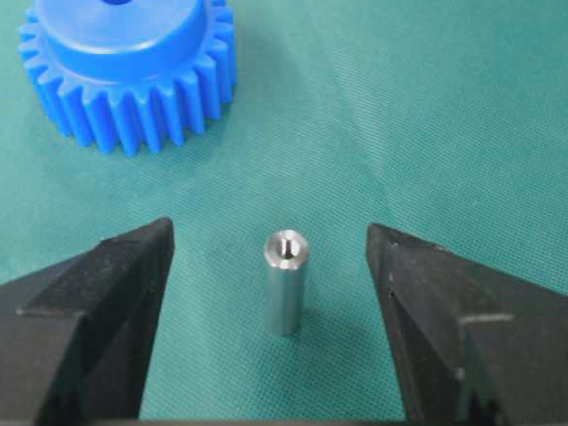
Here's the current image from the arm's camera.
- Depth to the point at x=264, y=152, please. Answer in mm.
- about 239 millimeters
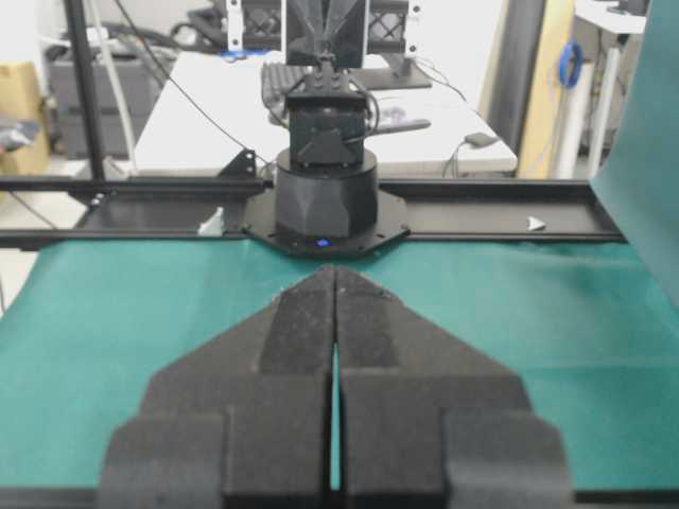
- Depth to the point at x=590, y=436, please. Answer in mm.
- about 539 millimeters
